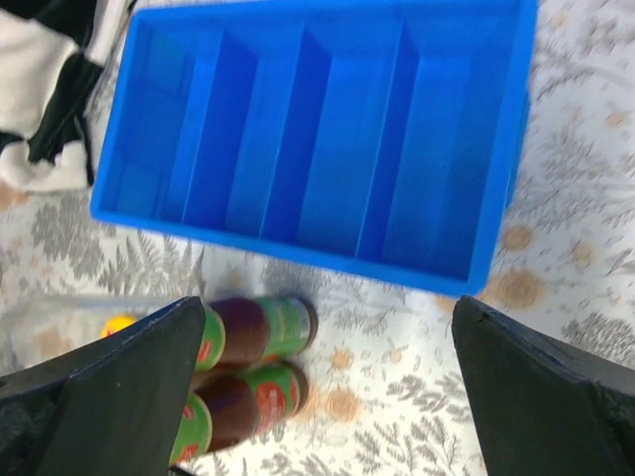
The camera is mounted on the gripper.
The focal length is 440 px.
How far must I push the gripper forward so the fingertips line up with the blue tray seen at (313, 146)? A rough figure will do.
approximately 246 millimeters

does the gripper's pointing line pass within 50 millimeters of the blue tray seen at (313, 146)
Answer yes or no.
no

